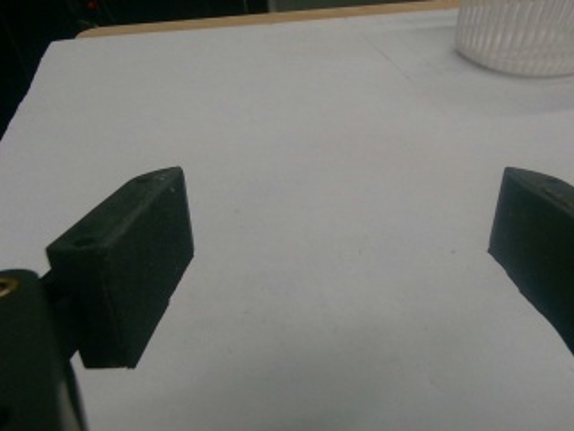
The depth at pixel (458,114) is 10 inches.
The estimated distance from pixel (521,205) to pixel (65,291) is 4 inches.
Depth comparison of pixel (131,347) and pixel (522,342): the farther is pixel (522,342).
